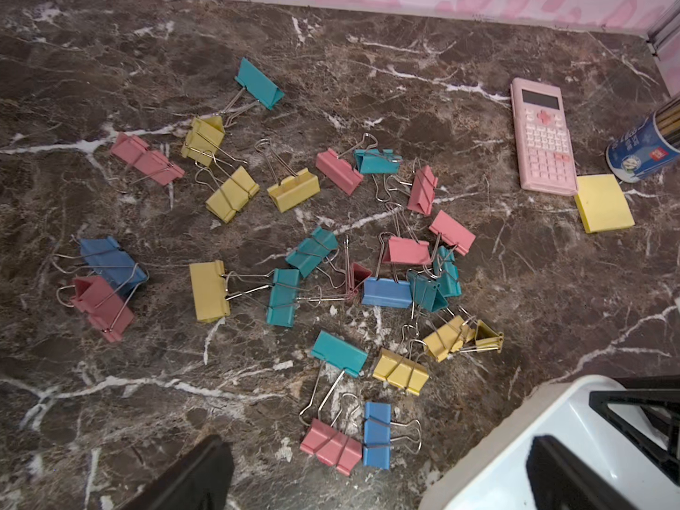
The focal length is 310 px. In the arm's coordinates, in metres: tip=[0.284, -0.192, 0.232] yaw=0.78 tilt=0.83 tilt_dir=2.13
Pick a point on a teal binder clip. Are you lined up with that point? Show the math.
Teal binder clip: pixel (341, 354)
Spot straight below the gripper: (325, 410)
Offset right in the picture ≈ 0.012 m
Offset up in the picture ≈ 0.047 m
Picture right, in the arm's axes = (cos(yaw), sin(yaw)) = (cos(0.78), sin(0.78)) = (0.711, 0.703)
Picture up, in the arm's axes = (-sin(yaw), cos(yaw)) = (-0.703, 0.711)
Move = offset right × picture right + offset up × picture up = 0.012 × (0.711, 0.703) + 0.047 × (-0.703, 0.711) = (-0.025, 0.042) m
Target = tip + move = (0.284, -0.192) + (-0.025, 0.042) = (0.259, -0.150) m
Length of the move = √((-0.025)² + 0.042²) = 0.049 m
Lined up (within 0.02 m)? 0.049 ≥ 0.02, so no
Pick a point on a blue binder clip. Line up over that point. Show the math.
Blue binder clip: pixel (375, 161)
Spot straight below the gripper: (325, 410)
Offset right in the picture ≈ 0.041 m
Offset up in the picture ≈ 0.246 m
Picture right, in the arm's axes = (cos(yaw), sin(yaw)) = (cos(0.78), sin(0.78)) = (0.711, 0.703)
Picture up, in the arm's axes = (-sin(yaw), cos(yaw)) = (-0.703, 0.711)
Move = offset right × picture right + offset up × picture up = 0.041 × (0.711, 0.703) + 0.246 × (-0.703, 0.711) = (-0.144, 0.204) m
Target = tip + move = (0.284, -0.192) + (-0.144, 0.204) = (0.140, 0.012) m
Length of the move = √((-0.144)² + 0.204²) = 0.250 m
Lined up to begin with (within 0.02 m)? 0.250 ≥ 0.02, so no
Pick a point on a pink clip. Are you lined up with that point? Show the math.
Pink clip: pixel (447, 228)
Spot straight below the gripper: (325, 410)
Offset right in the picture ≈ 0.126 m
Offset up in the picture ≈ 0.180 m
Picture right, in the arm's axes = (cos(yaw), sin(yaw)) = (cos(0.78), sin(0.78)) = (0.711, 0.703)
Picture up, in the arm's axes = (-sin(yaw), cos(yaw)) = (-0.703, 0.711)
Move = offset right × picture right + offset up × picture up = 0.126 × (0.711, 0.703) + 0.180 × (-0.703, 0.711) = (-0.037, 0.217) m
Target = tip + move = (0.284, -0.192) + (-0.037, 0.217) = (0.247, 0.025) m
Length of the move = √((-0.037)² + 0.217²) = 0.220 m
Lined up (within 0.02 m)? 0.220 ≥ 0.02, so no
